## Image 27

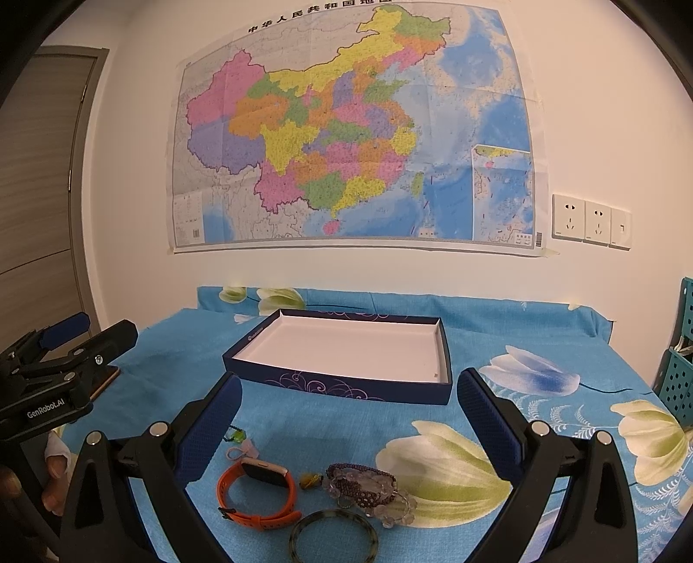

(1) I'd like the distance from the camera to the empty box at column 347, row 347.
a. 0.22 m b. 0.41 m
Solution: b
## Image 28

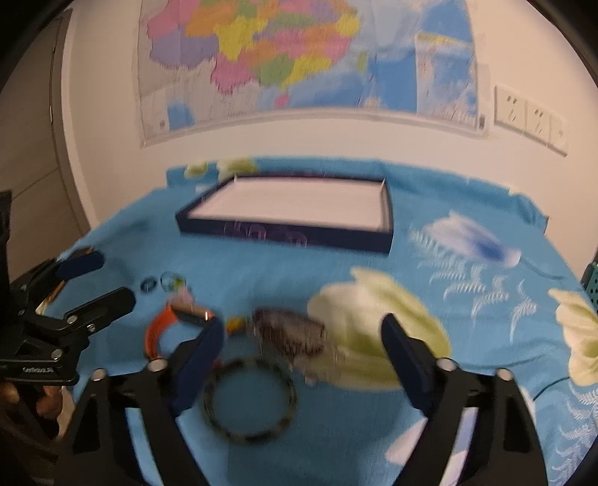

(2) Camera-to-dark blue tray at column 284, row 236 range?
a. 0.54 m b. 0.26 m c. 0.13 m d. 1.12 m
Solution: b
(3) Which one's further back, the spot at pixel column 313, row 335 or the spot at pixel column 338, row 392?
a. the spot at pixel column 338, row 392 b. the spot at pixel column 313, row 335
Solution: b
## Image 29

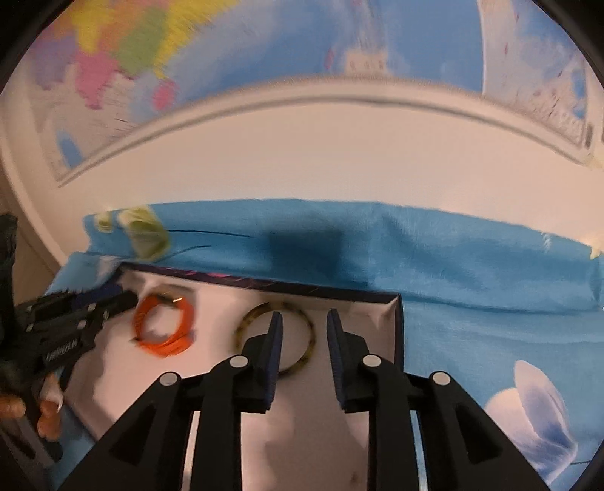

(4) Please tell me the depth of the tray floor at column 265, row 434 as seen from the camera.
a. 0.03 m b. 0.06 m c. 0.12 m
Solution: c
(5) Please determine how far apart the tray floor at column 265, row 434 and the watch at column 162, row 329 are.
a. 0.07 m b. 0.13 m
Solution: b
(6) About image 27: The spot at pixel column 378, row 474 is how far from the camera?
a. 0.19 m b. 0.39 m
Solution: a
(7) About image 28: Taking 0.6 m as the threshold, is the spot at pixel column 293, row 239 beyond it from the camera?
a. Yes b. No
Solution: b
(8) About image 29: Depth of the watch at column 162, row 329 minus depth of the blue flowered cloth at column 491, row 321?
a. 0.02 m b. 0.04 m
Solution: b
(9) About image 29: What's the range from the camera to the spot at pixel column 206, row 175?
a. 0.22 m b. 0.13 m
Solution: a
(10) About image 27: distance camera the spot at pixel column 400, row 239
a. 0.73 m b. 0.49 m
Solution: b
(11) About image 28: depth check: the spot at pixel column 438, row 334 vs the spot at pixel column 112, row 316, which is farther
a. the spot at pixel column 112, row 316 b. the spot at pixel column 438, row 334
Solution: b
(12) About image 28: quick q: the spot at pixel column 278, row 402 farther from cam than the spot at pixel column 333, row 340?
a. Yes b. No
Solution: b
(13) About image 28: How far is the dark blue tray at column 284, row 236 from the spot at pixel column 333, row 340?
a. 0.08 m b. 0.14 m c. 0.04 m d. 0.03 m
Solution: b
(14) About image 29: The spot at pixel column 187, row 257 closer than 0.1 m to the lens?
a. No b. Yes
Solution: a
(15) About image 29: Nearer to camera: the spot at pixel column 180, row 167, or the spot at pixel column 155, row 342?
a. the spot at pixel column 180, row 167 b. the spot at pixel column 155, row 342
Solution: b
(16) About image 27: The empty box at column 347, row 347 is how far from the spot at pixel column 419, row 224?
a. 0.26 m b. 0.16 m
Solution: a
